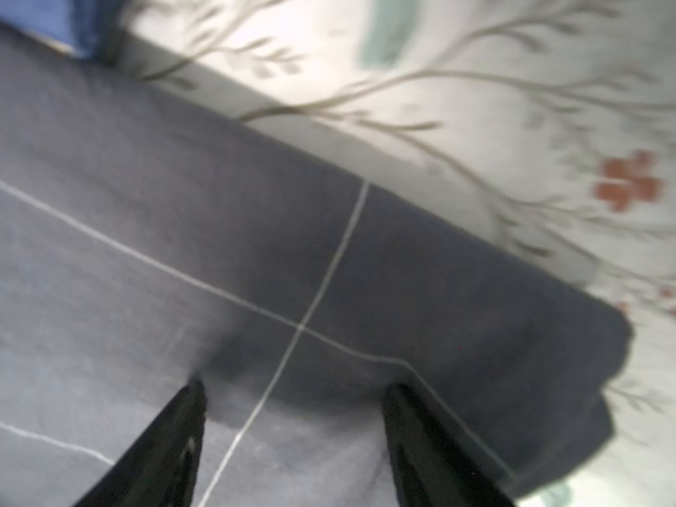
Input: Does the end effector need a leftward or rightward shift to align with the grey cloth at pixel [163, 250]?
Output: left
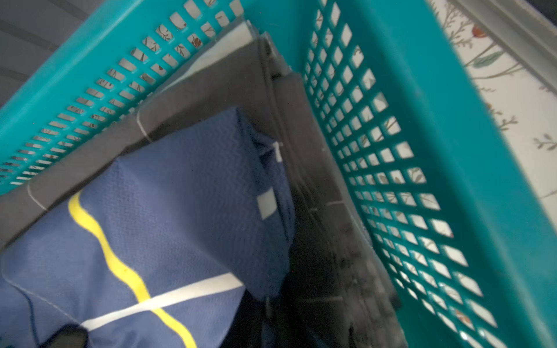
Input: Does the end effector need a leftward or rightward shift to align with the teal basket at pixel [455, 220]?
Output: right
